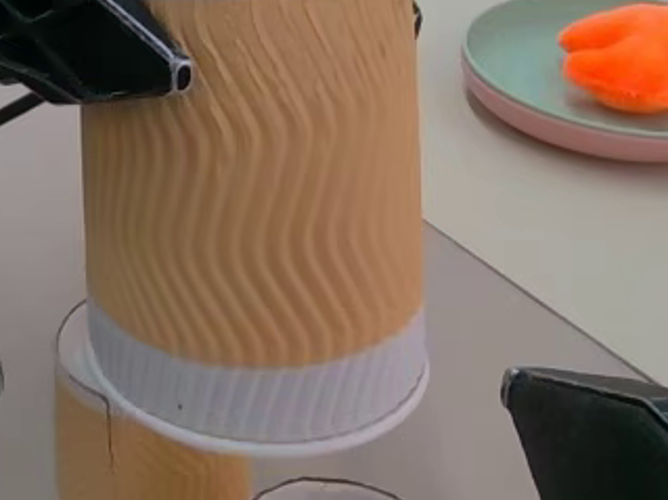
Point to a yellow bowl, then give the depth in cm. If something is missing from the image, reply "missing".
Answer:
missing
How far from the camera would you say point (589,296) is in cm?
Answer:
41.7 cm
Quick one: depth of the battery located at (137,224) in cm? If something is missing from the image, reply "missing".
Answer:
missing
ribbed yellow-orange paper cup visible? True or false?
Answer:
true
